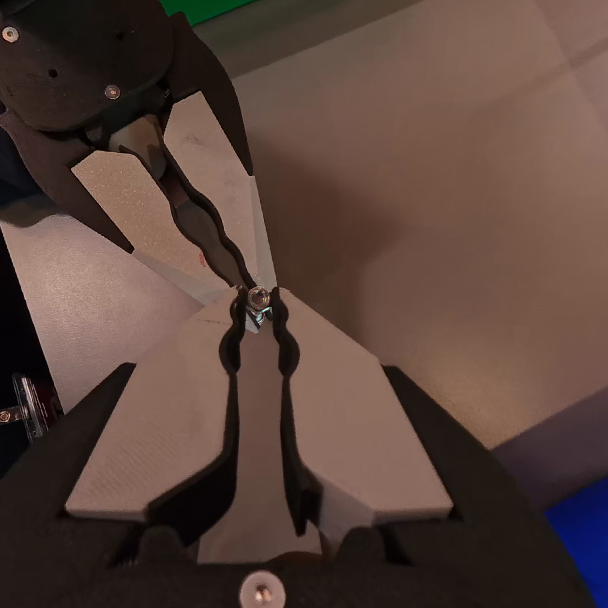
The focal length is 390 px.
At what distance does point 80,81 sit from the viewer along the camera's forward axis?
15.1cm

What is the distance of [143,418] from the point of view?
2.98 inches

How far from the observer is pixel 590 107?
0.295 meters

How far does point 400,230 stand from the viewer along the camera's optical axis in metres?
0.276

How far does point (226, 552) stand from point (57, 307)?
7.89 inches

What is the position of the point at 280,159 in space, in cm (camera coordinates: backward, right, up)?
(-28.1, -2.0, 10.0)

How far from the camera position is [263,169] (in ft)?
0.916

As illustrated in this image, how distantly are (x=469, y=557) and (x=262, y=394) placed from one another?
203 millimetres

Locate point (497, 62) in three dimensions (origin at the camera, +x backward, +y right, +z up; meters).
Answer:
(-0.299, 0.129, 0.166)

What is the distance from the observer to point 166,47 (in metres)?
0.159

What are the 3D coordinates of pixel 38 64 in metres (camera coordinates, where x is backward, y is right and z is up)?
(-0.147, -0.105, 0.093)

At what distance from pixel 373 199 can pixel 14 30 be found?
209 millimetres

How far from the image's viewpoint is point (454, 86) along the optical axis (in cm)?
29.5

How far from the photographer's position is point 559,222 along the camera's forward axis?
0.281m

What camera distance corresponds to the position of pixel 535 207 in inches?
11.11
